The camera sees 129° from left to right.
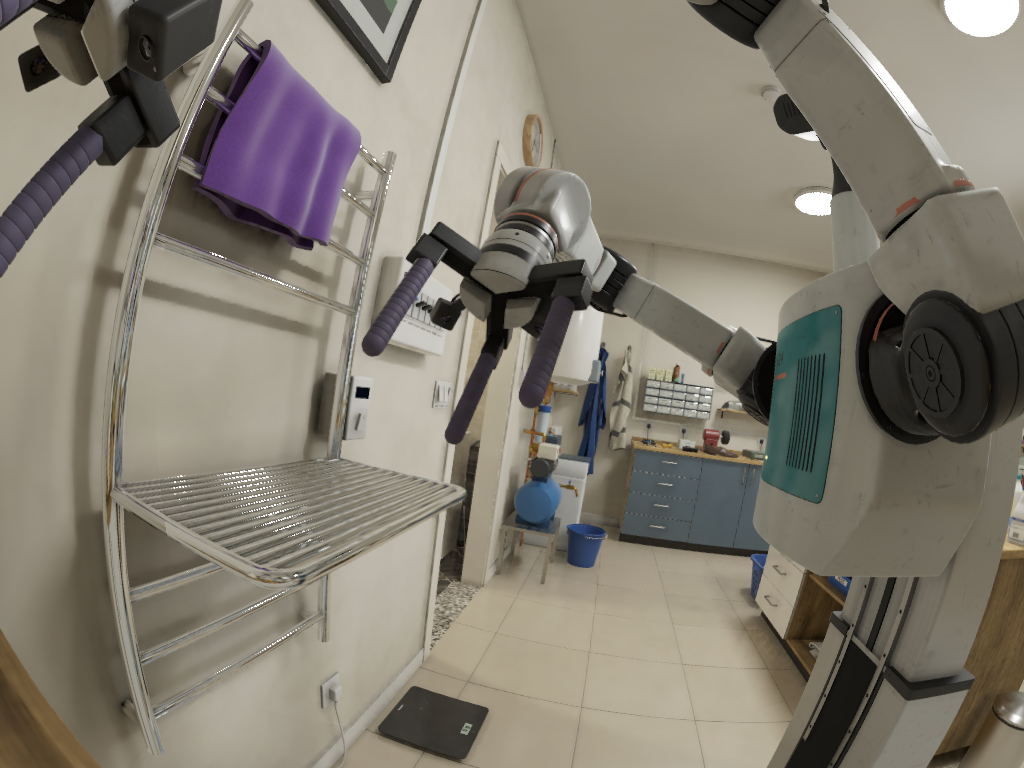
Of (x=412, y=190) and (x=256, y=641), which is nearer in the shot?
(x=256, y=641)

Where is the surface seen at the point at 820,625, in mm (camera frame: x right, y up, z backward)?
(1579, -1236, -1719)

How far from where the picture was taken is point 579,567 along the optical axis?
302.2 cm

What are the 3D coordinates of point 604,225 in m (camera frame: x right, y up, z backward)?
(0.888, 1.522, -4.125)

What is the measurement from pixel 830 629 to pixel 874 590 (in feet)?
0.39

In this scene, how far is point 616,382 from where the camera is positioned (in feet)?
13.99

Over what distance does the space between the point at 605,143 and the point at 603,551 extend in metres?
3.05

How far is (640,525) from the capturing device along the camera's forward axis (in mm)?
3678

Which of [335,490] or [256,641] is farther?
[256,641]

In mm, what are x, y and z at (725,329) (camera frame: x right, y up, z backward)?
(348, 89, -681)

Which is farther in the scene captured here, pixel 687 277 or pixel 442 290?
pixel 687 277

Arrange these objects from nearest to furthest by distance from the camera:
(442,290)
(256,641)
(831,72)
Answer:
(831,72), (256,641), (442,290)

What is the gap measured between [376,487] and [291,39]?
767mm

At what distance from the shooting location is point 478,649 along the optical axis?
1.77 meters

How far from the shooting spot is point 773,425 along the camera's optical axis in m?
0.50

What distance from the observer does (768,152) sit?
2295 millimetres

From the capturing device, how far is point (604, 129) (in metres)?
2.53

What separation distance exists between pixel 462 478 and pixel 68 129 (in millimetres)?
2907

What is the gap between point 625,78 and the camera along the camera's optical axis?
198.4 cm

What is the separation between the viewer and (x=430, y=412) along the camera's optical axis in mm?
1443

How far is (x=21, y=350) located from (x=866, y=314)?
0.81 metres

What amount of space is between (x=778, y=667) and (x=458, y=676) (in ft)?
5.04

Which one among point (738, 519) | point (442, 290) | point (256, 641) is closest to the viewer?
point (256, 641)
